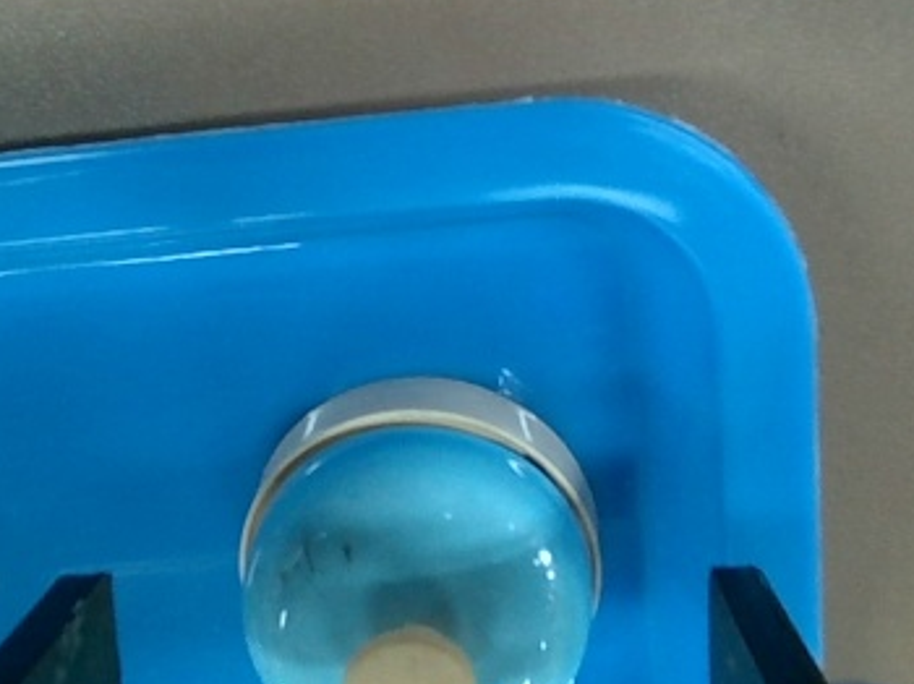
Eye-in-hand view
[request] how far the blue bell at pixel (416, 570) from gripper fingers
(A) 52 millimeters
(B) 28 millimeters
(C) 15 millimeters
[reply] (C) 15 millimeters
